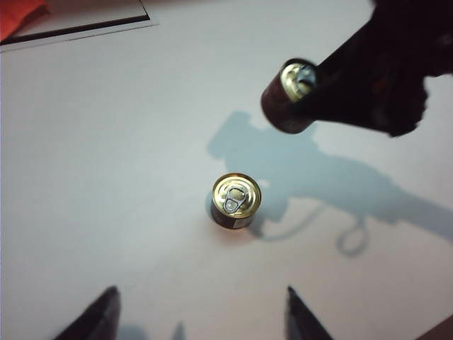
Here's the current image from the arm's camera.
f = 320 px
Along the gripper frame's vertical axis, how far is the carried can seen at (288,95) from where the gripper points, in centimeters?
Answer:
Up 0.8 cm.
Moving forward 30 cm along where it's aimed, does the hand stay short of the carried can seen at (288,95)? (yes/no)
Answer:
No.
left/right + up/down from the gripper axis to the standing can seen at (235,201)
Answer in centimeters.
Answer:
Right 1.0 cm, down 10.9 cm.
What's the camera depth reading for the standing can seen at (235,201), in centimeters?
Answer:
33.1 cm.
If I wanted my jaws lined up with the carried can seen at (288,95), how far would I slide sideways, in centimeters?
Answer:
Right 5.2 cm.
